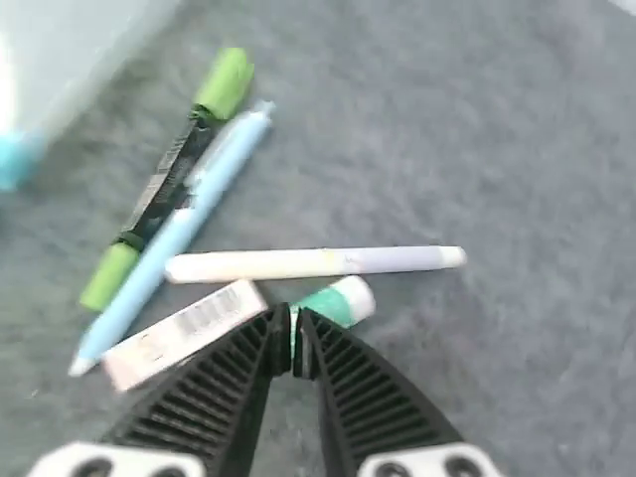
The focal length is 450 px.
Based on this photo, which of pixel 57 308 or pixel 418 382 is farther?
pixel 418 382

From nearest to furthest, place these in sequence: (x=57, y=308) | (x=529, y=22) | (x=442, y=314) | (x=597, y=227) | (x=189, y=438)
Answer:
(x=189, y=438), (x=57, y=308), (x=442, y=314), (x=597, y=227), (x=529, y=22)

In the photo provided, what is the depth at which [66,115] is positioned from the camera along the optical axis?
0.190 metres

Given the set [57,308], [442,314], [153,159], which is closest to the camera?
[57,308]

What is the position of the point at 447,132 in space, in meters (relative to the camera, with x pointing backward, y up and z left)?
(-0.259, 0.061, -0.069)

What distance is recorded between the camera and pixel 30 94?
0.615 feet

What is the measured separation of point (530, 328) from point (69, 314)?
0.214m

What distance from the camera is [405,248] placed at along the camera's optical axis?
220 mm

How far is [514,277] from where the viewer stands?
0.794 feet

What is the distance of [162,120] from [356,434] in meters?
0.170

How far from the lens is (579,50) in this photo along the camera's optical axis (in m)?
0.325

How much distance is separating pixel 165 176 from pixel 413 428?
147 mm

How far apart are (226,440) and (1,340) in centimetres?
12.5

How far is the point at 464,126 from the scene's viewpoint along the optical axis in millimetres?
264

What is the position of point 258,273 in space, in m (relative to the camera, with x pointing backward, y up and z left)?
(-0.189, -0.015, 0.029)

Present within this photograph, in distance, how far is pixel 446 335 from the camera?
218 millimetres

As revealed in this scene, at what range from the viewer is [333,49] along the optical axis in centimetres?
25.0

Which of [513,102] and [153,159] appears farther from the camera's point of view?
[513,102]

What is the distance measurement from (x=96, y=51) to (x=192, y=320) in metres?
0.132

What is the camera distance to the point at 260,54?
0.233 meters

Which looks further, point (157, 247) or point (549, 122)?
point (549, 122)

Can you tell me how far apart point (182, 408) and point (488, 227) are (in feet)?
0.662

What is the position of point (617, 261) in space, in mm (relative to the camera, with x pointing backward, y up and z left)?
(-272, -14, -175)
